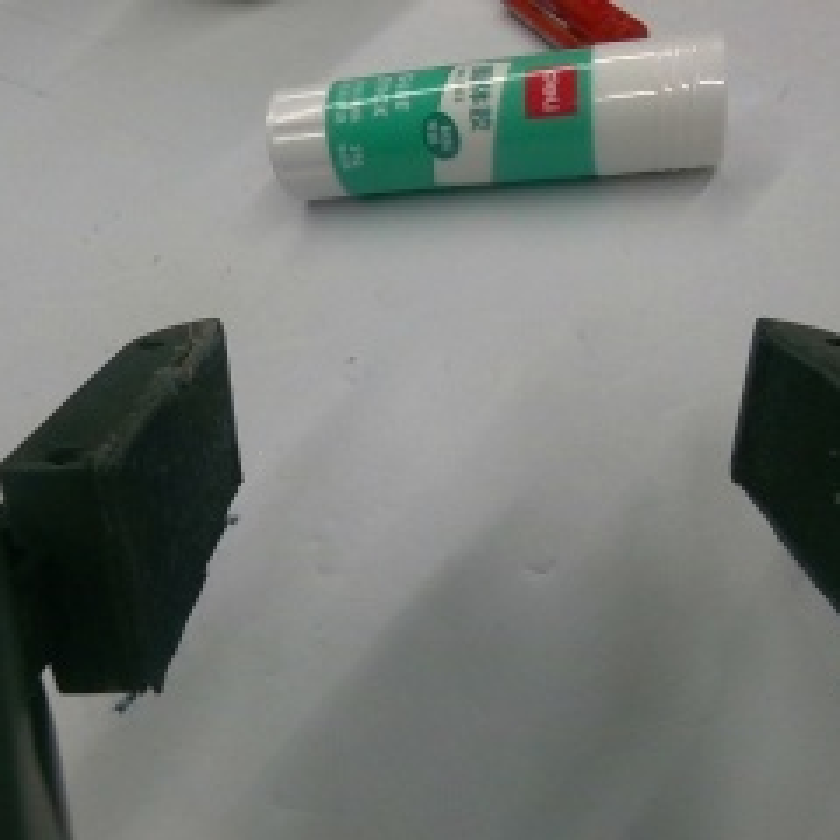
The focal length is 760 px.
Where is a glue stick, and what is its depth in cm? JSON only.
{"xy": [610, 110], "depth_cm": 15.0}
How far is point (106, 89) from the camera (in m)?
0.239
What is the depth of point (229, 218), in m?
0.188
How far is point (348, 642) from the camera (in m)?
0.120
